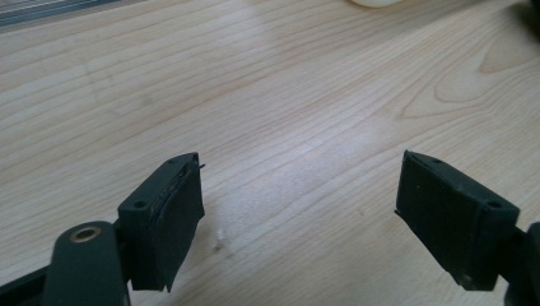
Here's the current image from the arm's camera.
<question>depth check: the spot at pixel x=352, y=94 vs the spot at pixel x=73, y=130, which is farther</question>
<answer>My answer is the spot at pixel x=352, y=94.</answer>
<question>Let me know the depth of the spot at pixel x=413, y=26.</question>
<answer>That's 7 inches.</answer>
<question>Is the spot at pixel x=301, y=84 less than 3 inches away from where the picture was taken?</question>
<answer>Nope</answer>
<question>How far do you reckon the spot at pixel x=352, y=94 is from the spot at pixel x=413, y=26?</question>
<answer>3 inches</answer>
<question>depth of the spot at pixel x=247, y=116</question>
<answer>About 6 inches from the camera.</answer>
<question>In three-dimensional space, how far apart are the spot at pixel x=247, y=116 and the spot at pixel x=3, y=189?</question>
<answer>That's roughly 4 inches.</answer>
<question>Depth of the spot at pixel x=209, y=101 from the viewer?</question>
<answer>6 inches from the camera.</answer>
